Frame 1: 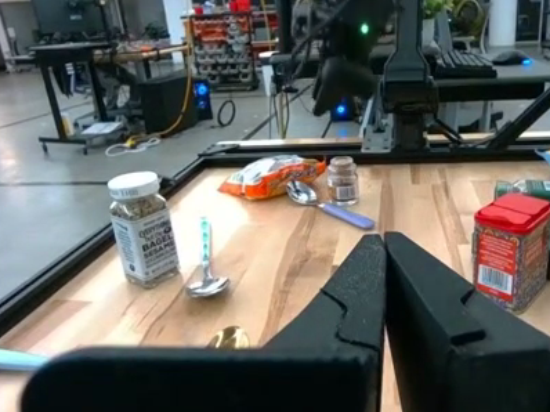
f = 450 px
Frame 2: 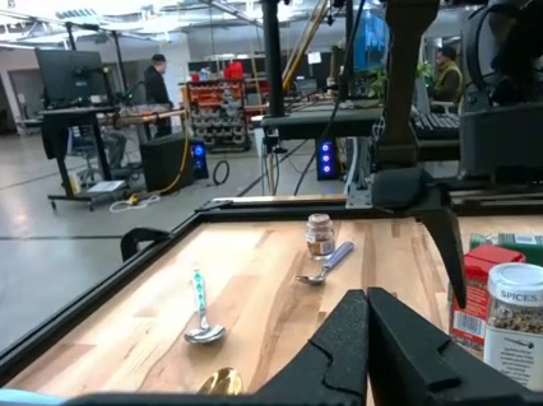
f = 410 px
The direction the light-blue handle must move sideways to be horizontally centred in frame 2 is right.
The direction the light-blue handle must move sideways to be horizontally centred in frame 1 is left.
